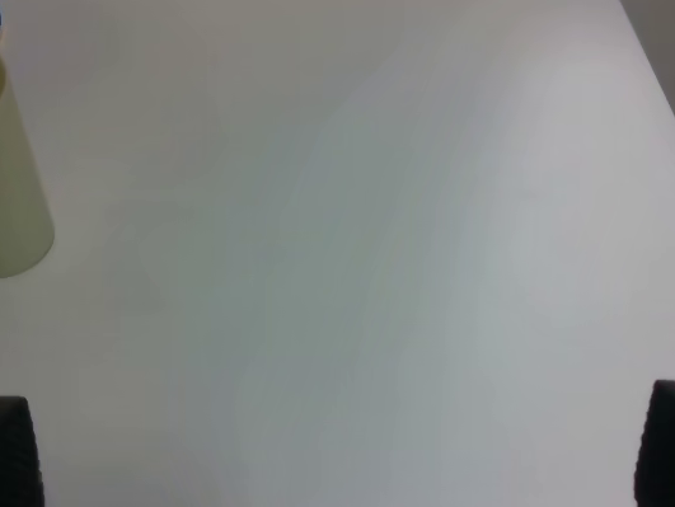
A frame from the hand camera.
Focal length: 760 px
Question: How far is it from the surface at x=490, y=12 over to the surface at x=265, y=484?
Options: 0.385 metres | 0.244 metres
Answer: 0.385 metres

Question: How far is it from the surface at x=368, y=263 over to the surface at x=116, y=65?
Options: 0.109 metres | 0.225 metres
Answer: 0.225 metres

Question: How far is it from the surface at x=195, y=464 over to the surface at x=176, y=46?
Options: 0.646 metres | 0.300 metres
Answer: 0.300 metres

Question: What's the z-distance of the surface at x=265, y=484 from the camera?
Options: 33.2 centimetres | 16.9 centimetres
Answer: 33.2 centimetres

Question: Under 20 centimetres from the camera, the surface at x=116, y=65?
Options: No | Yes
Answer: No

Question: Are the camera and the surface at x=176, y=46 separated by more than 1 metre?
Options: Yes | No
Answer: No

